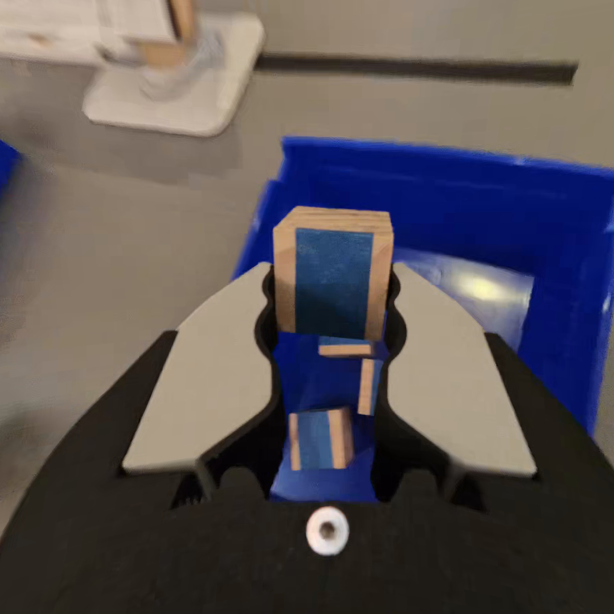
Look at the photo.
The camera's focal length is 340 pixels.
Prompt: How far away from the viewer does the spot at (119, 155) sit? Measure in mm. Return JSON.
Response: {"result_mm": 438}

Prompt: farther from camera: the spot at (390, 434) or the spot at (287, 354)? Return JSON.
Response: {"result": "spot at (287, 354)"}

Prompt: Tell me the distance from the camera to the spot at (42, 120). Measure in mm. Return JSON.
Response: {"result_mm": 498}

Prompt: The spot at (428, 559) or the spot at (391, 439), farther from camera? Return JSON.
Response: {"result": "spot at (391, 439)"}

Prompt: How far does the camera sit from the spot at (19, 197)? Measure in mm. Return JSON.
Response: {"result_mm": 475}

